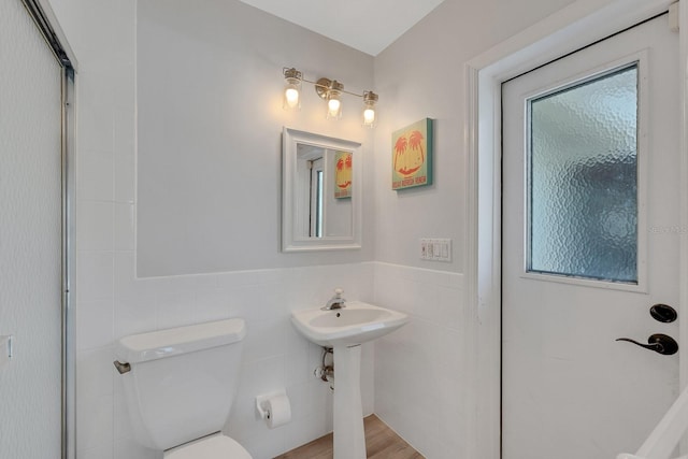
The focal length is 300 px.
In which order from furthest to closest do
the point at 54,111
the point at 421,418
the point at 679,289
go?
the point at 421,418 → the point at 54,111 → the point at 679,289

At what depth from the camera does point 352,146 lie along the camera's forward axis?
74.9 inches

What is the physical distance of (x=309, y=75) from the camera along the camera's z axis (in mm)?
1754

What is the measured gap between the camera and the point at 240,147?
1.54 meters

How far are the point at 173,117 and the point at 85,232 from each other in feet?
2.01

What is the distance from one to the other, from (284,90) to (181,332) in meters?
1.31

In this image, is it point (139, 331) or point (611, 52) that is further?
point (139, 331)

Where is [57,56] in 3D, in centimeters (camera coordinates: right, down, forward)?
(-100, -61, 105)

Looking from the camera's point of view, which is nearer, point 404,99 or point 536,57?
point 536,57

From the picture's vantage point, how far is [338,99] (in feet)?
5.71

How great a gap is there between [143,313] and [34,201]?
1.99ft

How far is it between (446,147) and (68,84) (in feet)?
5.37

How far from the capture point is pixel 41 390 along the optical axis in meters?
0.95

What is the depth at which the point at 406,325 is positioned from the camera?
5.76ft

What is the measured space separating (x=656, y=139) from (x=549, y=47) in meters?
0.51

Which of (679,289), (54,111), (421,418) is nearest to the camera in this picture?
(679,289)

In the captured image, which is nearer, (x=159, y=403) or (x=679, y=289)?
(x=679, y=289)

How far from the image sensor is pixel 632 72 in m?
1.06

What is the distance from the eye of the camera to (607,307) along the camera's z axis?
1.11 m

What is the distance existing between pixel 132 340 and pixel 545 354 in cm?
172

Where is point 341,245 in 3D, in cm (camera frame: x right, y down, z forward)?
(-2, 10, 186)

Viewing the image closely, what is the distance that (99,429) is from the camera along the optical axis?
1229 millimetres

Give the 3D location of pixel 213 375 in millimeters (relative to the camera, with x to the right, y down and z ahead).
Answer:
(-553, 619, 1270)
